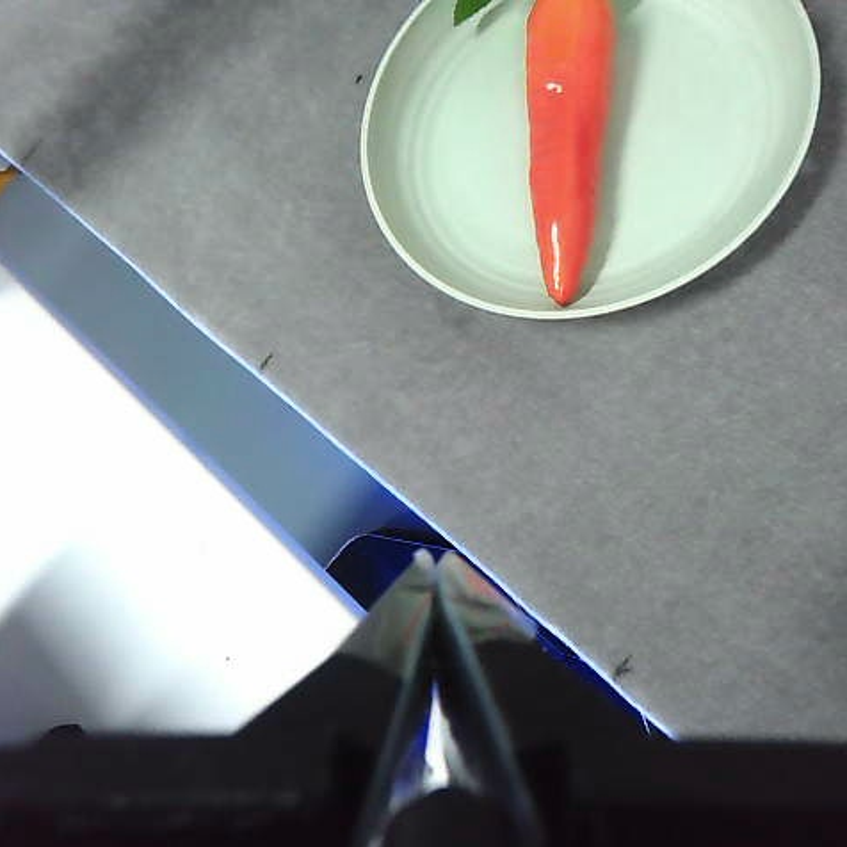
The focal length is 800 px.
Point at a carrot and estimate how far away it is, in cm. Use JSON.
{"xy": [566, 134], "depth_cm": 34.0}
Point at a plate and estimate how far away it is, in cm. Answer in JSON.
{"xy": [691, 161], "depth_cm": 35.3}
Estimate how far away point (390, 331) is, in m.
0.38
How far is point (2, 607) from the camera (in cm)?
40.8
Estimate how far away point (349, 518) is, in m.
1.17
